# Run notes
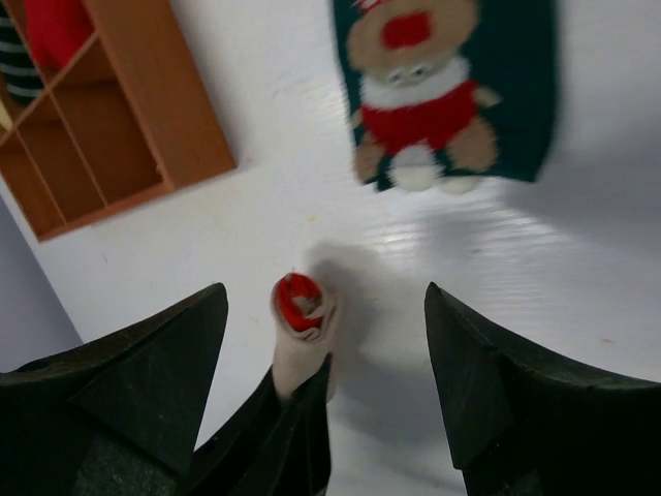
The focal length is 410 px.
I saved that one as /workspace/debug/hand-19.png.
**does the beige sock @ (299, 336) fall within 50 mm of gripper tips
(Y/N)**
N

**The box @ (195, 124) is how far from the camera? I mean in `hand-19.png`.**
Close to 241 mm.

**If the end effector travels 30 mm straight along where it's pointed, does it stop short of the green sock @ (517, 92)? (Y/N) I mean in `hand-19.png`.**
Y

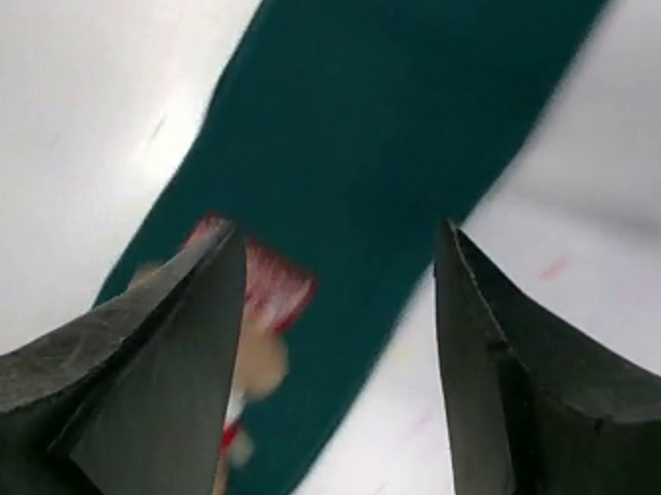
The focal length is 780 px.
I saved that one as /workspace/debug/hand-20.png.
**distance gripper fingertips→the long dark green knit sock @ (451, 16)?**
The gap is 97 mm.

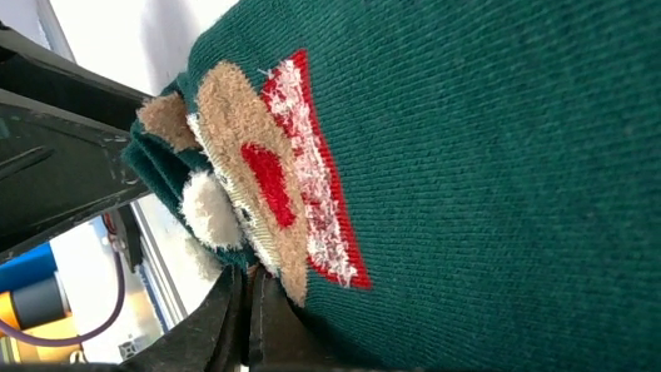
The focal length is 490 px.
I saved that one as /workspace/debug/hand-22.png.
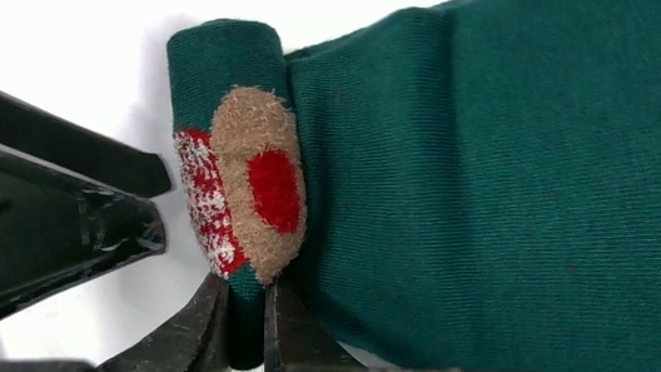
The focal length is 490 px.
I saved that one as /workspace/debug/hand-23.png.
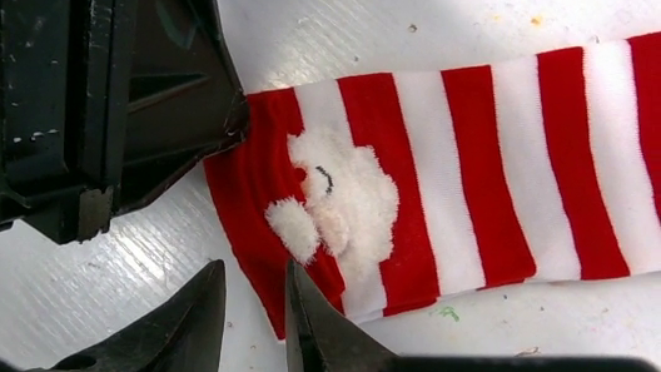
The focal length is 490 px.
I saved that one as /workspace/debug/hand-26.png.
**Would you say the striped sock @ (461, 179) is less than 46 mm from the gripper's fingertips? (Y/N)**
N

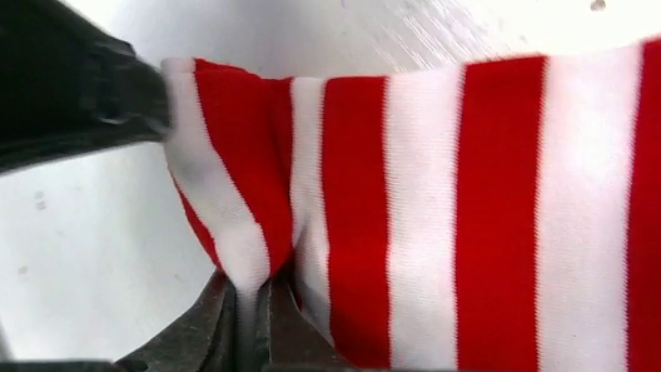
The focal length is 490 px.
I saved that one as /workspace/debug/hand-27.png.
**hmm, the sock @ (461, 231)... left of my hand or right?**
Right for the sock @ (461, 231).

